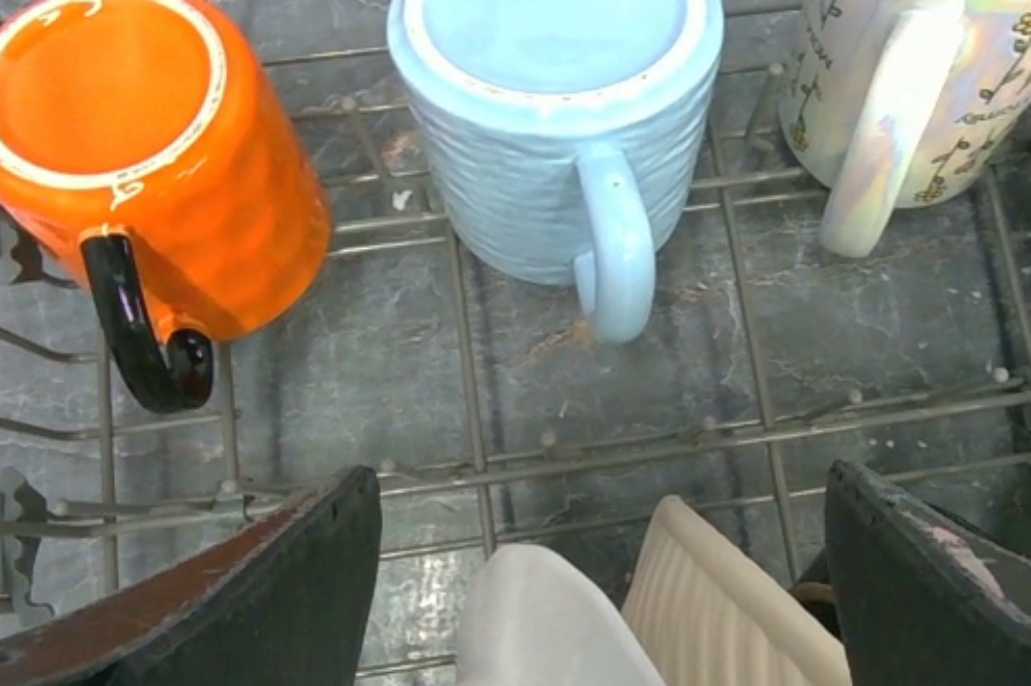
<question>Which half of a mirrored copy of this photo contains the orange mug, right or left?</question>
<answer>right</answer>
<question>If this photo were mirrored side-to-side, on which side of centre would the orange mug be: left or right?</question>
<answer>right</answer>
